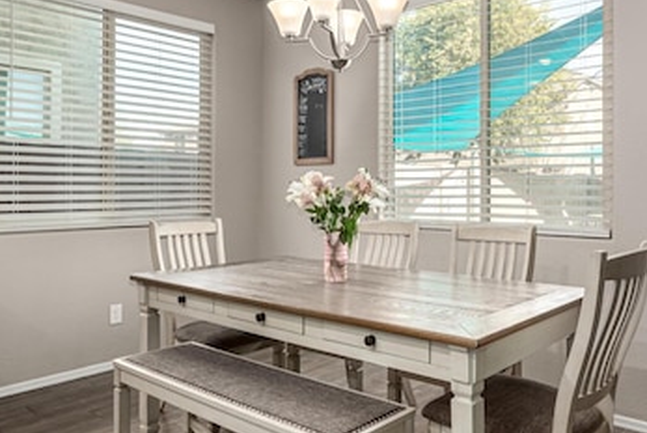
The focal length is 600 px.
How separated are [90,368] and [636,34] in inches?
142

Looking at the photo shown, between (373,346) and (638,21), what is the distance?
2099mm

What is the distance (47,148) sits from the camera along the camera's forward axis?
142 inches

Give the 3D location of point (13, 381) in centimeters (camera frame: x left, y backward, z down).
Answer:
(173, -350, 92)

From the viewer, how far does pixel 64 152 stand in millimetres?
3666

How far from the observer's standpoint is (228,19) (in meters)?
4.46

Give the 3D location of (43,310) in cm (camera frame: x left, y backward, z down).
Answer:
(162, -361, 54)

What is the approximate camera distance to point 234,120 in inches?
179

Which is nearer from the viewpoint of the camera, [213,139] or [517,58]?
[517,58]

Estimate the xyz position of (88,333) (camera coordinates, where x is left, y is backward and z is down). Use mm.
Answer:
(1443, -3813, 714)

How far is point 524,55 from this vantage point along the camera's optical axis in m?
3.18

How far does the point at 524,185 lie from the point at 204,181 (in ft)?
7.56

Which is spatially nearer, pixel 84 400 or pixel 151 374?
pixel 151 374

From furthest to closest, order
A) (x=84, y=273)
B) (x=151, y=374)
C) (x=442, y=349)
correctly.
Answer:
(x=84, y=273)
(x=151, y=374)
(x=442, y=349)

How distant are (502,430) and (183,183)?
3.05 meters

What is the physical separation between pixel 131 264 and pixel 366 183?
216 cm

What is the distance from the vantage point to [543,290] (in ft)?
7.16

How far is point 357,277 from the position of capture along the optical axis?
2.61 meters

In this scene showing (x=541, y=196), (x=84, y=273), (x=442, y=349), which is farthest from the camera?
(x=84, y=273)

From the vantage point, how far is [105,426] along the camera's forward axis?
301 cm

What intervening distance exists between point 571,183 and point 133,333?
2.87 m

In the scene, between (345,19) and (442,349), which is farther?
(345,19)

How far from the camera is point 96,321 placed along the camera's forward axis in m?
3.85
